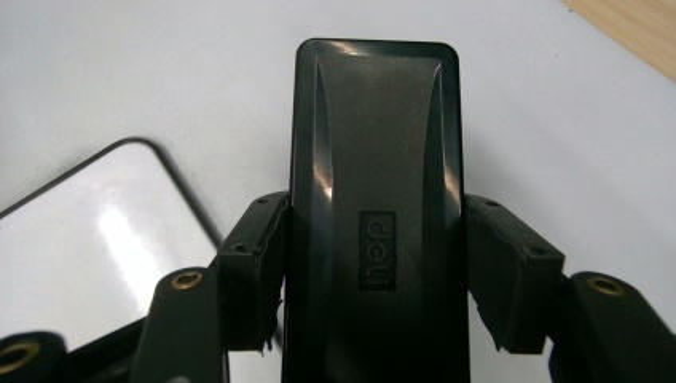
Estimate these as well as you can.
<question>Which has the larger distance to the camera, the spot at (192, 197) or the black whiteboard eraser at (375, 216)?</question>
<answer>The spot at (192, 197) sits farther back.</answer>
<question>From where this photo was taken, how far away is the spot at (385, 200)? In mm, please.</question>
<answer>Looks like 82 mm.</answer>
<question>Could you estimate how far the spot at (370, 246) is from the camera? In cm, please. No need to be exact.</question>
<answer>8 cm or so.</answer>
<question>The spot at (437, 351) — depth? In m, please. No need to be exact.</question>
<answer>Depth: 0.08 m.</answer>
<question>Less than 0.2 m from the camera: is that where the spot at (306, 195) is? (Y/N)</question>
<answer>Y.</answer>
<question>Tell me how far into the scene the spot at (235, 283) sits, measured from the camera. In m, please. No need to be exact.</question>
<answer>The depth is 0.06 m.</answer>
